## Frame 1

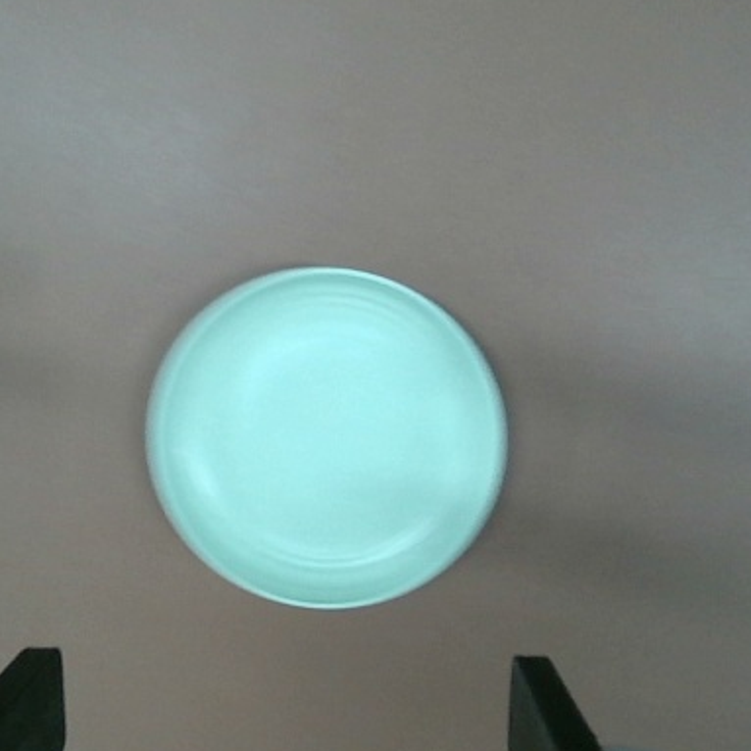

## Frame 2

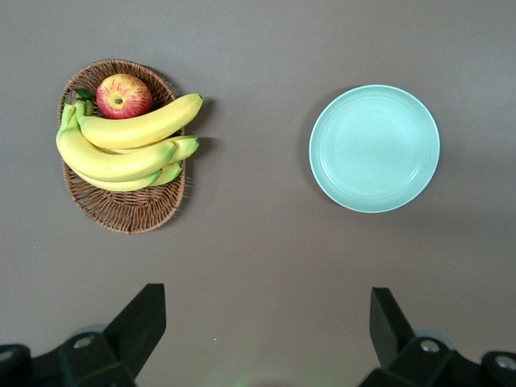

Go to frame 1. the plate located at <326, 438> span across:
20 centimeters.
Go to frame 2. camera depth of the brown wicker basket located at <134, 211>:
59 centimeters.
